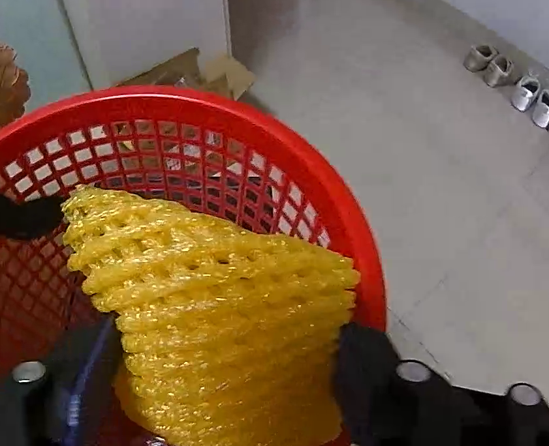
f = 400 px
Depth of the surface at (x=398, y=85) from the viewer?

approx. 122.2cm

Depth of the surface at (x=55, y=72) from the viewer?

approx. 93.7cm

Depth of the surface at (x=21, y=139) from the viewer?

approx. 16.7cm

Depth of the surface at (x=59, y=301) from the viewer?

approx. 22.5cm

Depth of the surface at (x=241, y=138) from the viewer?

approx. 18.0cm

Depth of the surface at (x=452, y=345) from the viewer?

approx. 77.0cm

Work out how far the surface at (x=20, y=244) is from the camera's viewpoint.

approx. 19.3cm

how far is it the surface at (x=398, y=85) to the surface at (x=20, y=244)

approx. 125.5cm

